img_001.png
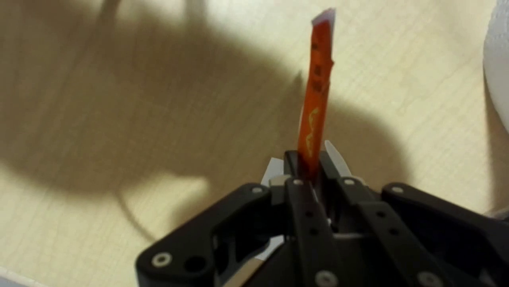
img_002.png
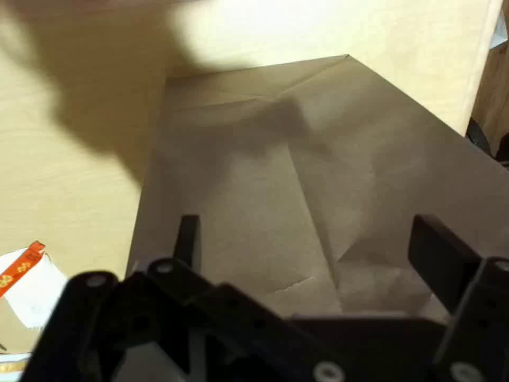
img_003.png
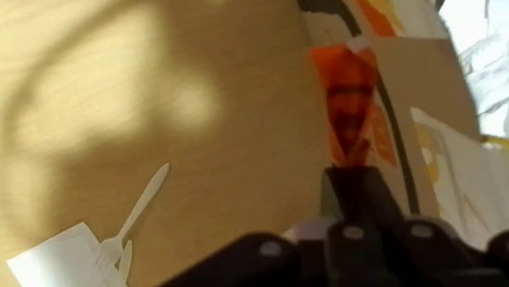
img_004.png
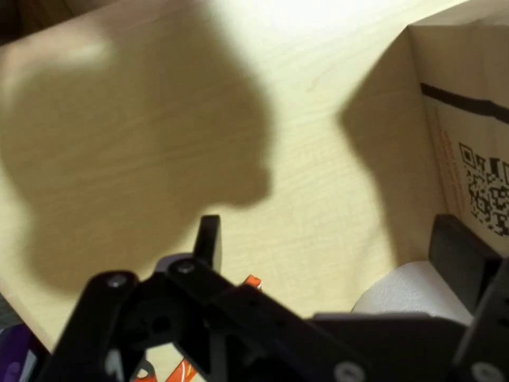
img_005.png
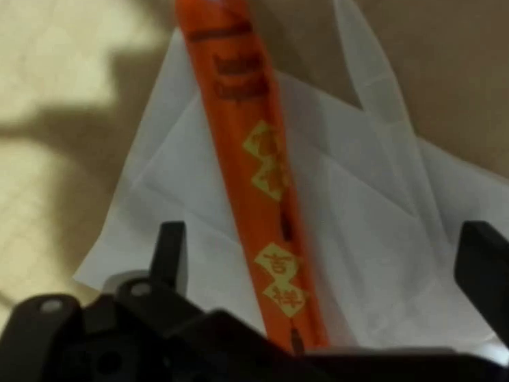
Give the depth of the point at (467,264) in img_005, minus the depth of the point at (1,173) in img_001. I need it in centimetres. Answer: -8.9 centimeters
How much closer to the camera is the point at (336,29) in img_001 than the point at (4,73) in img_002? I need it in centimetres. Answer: 20.3 centimeters
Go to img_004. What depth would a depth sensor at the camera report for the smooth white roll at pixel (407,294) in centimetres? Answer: approximately 44.8 centimeters
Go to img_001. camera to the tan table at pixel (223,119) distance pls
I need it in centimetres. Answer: approximately 23.8 centimeters
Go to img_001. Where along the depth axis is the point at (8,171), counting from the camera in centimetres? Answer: approximately 24.7 centimeters
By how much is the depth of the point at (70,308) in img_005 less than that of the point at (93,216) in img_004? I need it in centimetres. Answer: 31.5 centimeters
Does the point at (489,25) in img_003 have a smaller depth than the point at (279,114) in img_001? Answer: no
